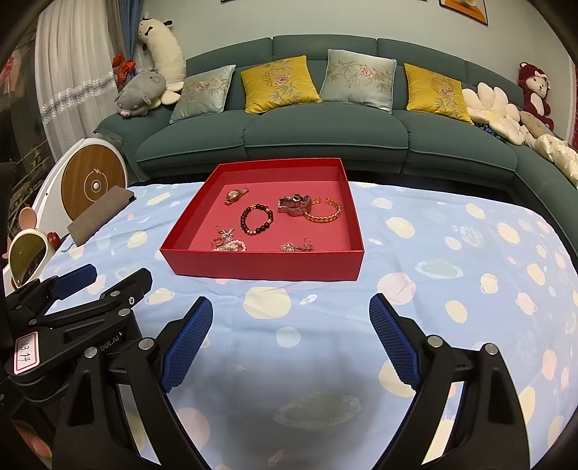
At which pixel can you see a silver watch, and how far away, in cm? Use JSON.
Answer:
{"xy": [294, 205], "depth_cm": 34.2}

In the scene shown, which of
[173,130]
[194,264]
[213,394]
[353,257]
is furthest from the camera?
[173,130]

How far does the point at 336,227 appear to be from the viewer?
1.037 ft

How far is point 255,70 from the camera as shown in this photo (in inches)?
42.06

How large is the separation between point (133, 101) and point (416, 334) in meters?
1.46

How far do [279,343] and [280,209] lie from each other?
0.687 ft

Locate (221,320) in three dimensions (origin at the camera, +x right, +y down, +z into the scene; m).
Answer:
(-0.073, 0.092, 0.220)

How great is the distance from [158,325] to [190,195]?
0.944 ft

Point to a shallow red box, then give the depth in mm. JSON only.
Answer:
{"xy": [260, 267], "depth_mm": 240}

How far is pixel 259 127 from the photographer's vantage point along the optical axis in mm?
875

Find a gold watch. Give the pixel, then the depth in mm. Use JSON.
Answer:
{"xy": [235, 195], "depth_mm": 382}

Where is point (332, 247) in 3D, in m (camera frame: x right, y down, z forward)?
(0.057, 0.017, 0.287)

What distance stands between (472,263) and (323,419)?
27.7cm

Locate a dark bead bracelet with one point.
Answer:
(256, 218)

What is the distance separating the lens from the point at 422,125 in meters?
0.77

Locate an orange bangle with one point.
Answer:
(323, 213)

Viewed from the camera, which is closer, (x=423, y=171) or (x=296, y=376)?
(x=296, y=376)

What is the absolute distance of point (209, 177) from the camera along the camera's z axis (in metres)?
0.37

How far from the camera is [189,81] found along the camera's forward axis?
1.15 m

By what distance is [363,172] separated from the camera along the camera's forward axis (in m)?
1.01

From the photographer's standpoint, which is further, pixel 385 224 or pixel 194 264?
pixel 385 224

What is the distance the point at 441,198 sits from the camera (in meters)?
0.35
